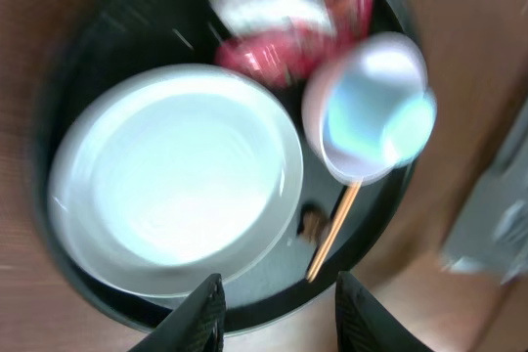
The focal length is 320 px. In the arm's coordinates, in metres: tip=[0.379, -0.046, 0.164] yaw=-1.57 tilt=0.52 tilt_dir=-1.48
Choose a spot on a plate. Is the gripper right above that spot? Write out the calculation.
Plate: pixel (176, 177)
Going straight down, the gripper lands at: (167, 142)
Gap right in the picture ≈ 0.003 m
Gap up in the picture ≈ -0.028 m
Picture right, in the arm's axes = (cos(yaw), sin(yaw)) = (cos(-1.57), sin(-1.57)) = (0.001, -1.000)
Picture up, in the arm's axes = (-sin(yaw), cos(yaw)) = (1.000, 0.001)
Move = gap right × picture right + gap up × picture up = 0.003 × (0.001, -1.000) + (-0.028) × (1.000, 0.001) = (-0.028, -0.003) m
Goal = tip + move = (0.379, -0.046) + (-0.028, -0.003) = (0.351, -0.049) m
Length of the move = √((-0.028)² + (-0.003)²) = 0.028 m
Lined up (within 0.02 m)? 0.028 ≥ 0.02, so no
